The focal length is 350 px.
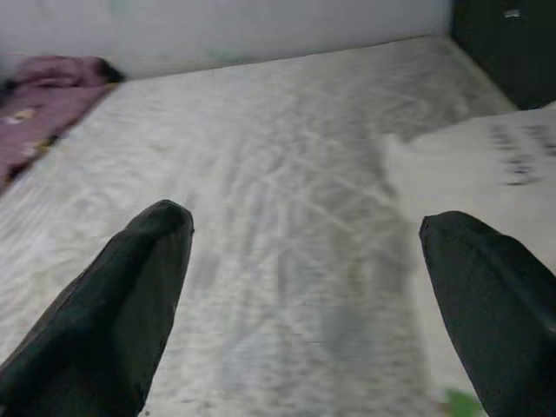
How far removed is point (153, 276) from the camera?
0.07 metres

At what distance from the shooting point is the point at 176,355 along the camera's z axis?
49.6 centimetres

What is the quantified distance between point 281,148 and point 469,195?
49.4 centimetres

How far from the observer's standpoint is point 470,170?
1.514 ft

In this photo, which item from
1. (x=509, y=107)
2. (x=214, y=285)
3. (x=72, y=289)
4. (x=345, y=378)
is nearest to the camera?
(x=72, y=289)

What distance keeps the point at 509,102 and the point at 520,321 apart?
0.93 metres

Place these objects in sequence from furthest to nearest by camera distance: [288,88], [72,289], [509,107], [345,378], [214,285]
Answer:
[288,88]
[509,107]
[214,285]
[345,378]
[72,289]

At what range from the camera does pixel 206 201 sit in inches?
29.37

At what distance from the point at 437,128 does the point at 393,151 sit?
0.793 ft

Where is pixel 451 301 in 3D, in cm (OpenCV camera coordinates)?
(4.4, 2.4, 8.9)

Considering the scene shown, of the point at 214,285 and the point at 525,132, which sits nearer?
the point at 525,132

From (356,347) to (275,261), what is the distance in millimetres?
193

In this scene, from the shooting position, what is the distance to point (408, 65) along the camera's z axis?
1.06 m

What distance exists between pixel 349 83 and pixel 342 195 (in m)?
0.50

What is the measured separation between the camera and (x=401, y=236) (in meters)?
0.59

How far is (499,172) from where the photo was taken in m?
0.43

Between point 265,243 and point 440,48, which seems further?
point 440,48

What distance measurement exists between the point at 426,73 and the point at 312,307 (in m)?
0.81

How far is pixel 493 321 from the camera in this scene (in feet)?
0.23

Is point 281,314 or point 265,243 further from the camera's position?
point 265,243

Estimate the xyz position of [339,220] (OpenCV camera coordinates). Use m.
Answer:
(0.109, 0.027, 0.642)

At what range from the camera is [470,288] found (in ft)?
0.26

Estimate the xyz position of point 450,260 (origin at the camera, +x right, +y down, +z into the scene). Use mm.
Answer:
(43, 14, 88)
